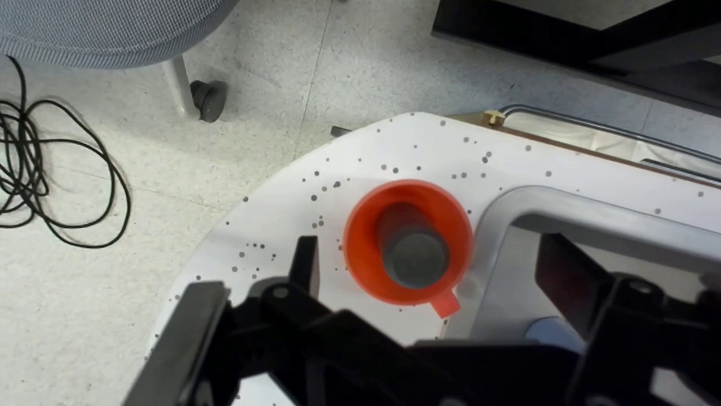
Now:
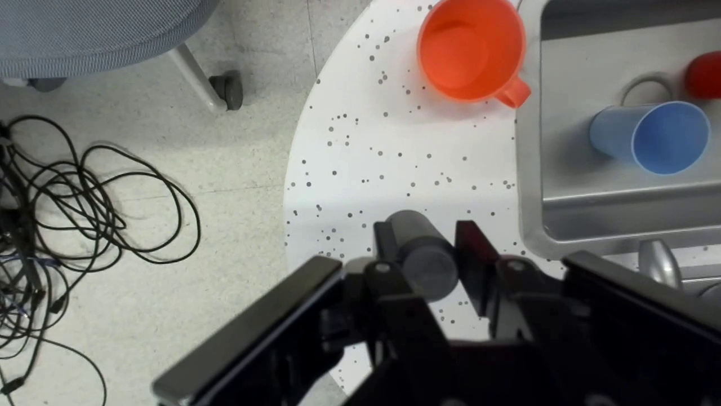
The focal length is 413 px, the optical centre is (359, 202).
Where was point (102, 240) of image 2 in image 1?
[17, 197]
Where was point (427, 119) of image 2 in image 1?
[347, 285]
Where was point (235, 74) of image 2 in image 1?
[222, 87]
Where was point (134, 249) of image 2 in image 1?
[48, 219]
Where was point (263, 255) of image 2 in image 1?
[183, 274]
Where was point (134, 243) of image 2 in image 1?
[51, 213]
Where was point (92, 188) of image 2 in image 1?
[28, 141]
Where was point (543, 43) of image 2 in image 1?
[507, 229]
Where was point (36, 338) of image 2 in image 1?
out of view
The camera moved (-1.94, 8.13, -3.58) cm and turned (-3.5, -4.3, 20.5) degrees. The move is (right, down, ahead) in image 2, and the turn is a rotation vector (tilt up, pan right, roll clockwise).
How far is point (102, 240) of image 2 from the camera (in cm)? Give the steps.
Same point in image 1: (17, 197)
Lens distortion: small
Without the rotation = (17, 197) rotated by (3.5, 4.3, -20.5) degrees = (82, 281)
Parallax in y = 281 − 240 = 41 px
Pixels from centre = 281 − 202 = 79 px
Depth = (focal length × move down − pixels from centre × move ahead) ÷ parallax = (413 × 8.13 − 79 × (-3.58)) ÷ 41 = (3357.69 − (-282.82)) ÷ 41 = 3640.51 ÷ 41 = 88.8 cm
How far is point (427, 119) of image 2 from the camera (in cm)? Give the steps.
Same point in image 1: (347, 285)
Lens distortion: small
Without the rotation = (347, 285) rotated by (3.5, 4.3, -20.5) degrees = (403, 253)
Parallax in y = 253 − 119 = 134 px
Pixels from centre = 253 − 202 = 51 px
Depth = (focal length × move down − pixels from centre × move ahead) ÷ parallax = (413 × 8.13 − 51 × (-3.58)) ÷ 134 = (3357.69 − (-182.58)) ÷ 134 = 3540.27 ÷ 134 = 26.4 cm
